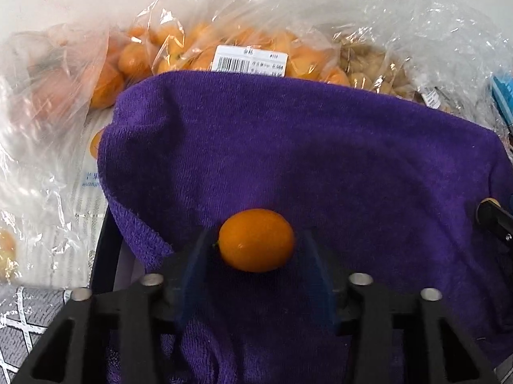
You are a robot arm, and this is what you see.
Is the smooth orange at <256, 241> positioned on the right or on the left of the purple towel at <390, 177>, as seen in the image? Format: JSON

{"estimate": "left"}

On screen, relative to the smooth orange at <256, 241>, is the purple towel at <390, 177> up or down? Format: JSON

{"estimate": "up"}

Look at the purple towel at <390, 177>. Is the smooth orange at <256, 241> closer to the camera than that, or farther? Format: JSON

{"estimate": "closer"}

Is the width of the smooth orange at <256, 241> under 6.5cm? Format: JSON

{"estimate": true}

